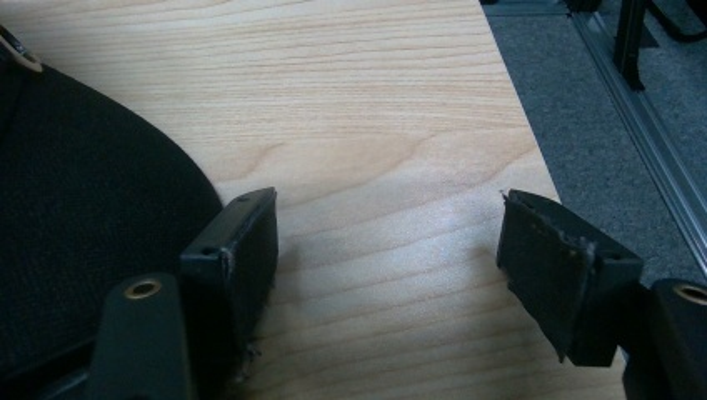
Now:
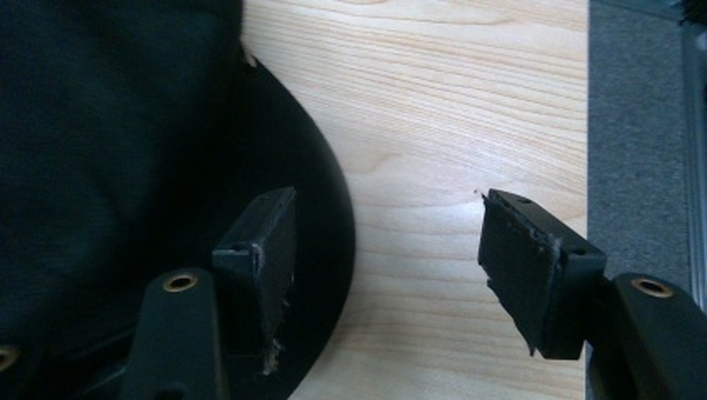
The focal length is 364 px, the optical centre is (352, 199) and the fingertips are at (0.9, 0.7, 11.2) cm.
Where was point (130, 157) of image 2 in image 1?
out of view
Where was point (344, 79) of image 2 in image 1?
[200, 81]
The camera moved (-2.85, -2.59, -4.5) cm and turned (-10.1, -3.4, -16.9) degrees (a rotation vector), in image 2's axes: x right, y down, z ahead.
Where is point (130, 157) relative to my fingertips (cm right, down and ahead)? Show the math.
Match in image 1: out of view, so can't triangulate
Depth ≈ 13.6 cm
Right of the camera = (x − centre x) × depth ÷ focal length = (130 − 352) × 13.6 ÷ 364 = -8.3 cm
Down from the camera = (y − centre y) × depth ÷ focal length = (157 − 199) × 13.6 ÷ 364 = -1.6 cm
From the fingertips = (right, down, depth) − fingertips = (-8.3, -1.6, 13.6) − (0.9, 0.7, 11.2) = (-9.2, -2.3, 2.4) cm
Between the fingers? no
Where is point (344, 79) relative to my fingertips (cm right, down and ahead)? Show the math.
Match in image 1: (200, 81)
Lens distortion: small
Without the rotation = (200, 81) rotated by (10.1, 3.4, 16.9) degrees = (265, -31)
Disparity in y = -31 − 79 = -110 px
Pixels from centre = -31 − 199 = -230 px
Depth = (focal length × move down − pixels from centre × move ahead) ÷ disparity = (364 × (-2.59) − (-230) × (-4.5)) ÷ (-110) = (-942.76 − 1035) ÷ (-110) = -1977.76 ÷ (-110) = 18.0 cm
Right of the camera = (x − centre x) × depth ÷ focal length = (344 − 352) × 18.0 ÷ 364 = -0.4 cm
Down from the camera = (y − centre y) × depth ÷ focal length = (79 − 199) × 18.0 ÷ 364 = -5.9 cm
From the fingertips = (right, down, depth) − fingertips = (-0.4, -5.9, 18.0) − (0.9, 0.7, 11.2) = (-1.3, -6.6, 6.8) cm
Between the fingers? no
